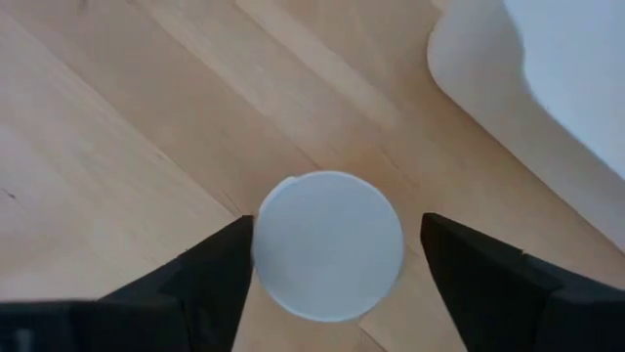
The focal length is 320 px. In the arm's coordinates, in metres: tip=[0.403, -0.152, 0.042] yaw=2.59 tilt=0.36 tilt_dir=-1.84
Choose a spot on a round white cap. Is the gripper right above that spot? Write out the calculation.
Round white cap: at (328, 245)
Spot straight below the gripper: (339, 228)
Offset right in the image ≈ -0.003 m
Offset up in the image ≈ -0.002 m
Image right, in the arm's axes = (cos(yaw), sin(yaw)) = (cos(2.59), sin(2.59)) = (-0.852, 0.524)
Image up, in the arm's axes = (-sin(yaw), cos(yaw)) = (-0.524, -0.852)
Move = offset right * image right + offset up * image up = -0.003 * (-0.852, 0.524) + (-0.002) * (-0.524, -0.852) = (0.004, 0.000) m
New position = tip + move = (0.403, -0.152) + (0.004, 0.000) = (0.407, -0.152) m
Distance to move = sqrt(0.004^2 + 0.000^2) = 0.004 m
Lined up (within 0.02 m)? 0.004 < 0.02, so yes
